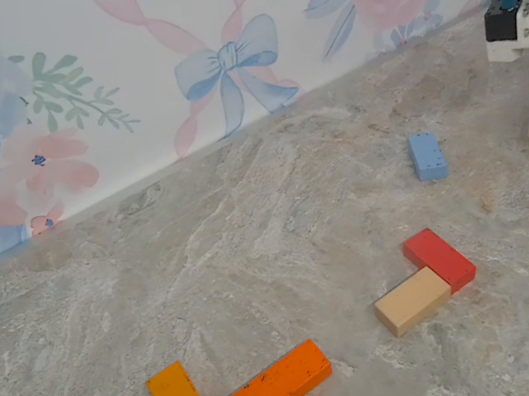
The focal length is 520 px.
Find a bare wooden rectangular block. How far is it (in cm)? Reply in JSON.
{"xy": [420, 294], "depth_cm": 42.4}
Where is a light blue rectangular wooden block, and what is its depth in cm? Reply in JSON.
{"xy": [430, 166], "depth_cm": 53.8}
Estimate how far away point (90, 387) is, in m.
0.41
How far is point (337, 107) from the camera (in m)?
0.66
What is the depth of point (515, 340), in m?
0.40
